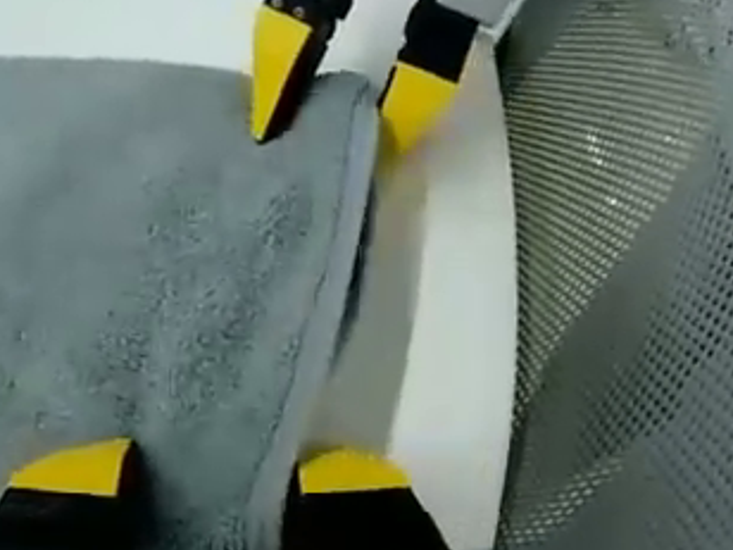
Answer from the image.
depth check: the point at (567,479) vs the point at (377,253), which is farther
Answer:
the point at (377,253)
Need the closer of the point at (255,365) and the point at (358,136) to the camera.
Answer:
the point at (255,365)
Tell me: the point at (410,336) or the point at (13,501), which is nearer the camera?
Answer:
the point at (13,501)
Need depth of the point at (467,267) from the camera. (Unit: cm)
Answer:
16.9 centimetres
